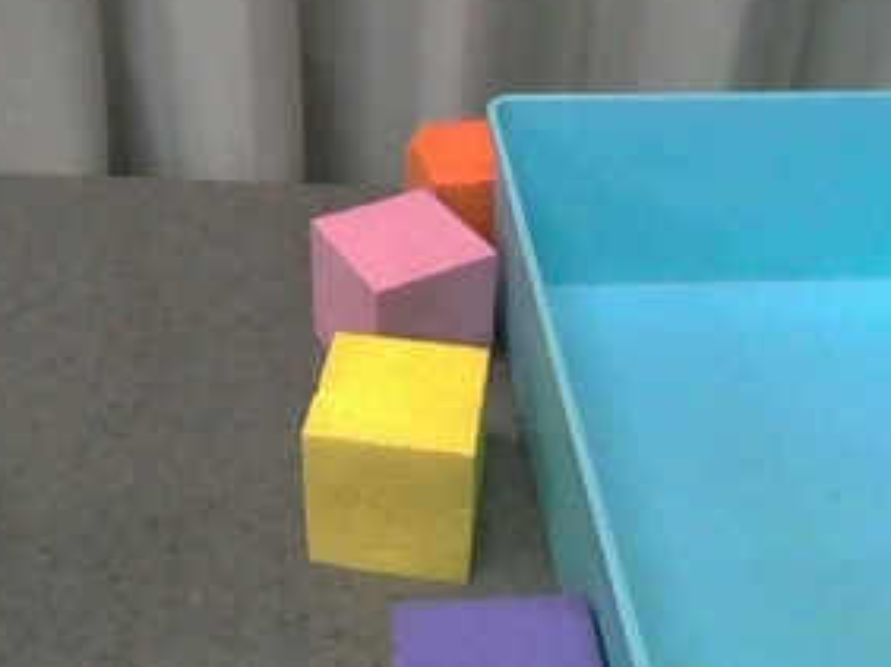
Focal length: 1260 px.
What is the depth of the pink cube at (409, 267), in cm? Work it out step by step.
Actual size ≈ 7.8 cm
Edge pixels: (313, 265), (497, 269)
Apparent size = sqrt((497 - 313)^2 + (269 - 265)^2) = 184 px
Depth = focal length * actual size / apparent size = 1260 * 7.8 / 184 = 53.4 cm
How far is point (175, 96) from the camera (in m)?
0.709
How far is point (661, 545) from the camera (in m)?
0.464
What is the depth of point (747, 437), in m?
0.516
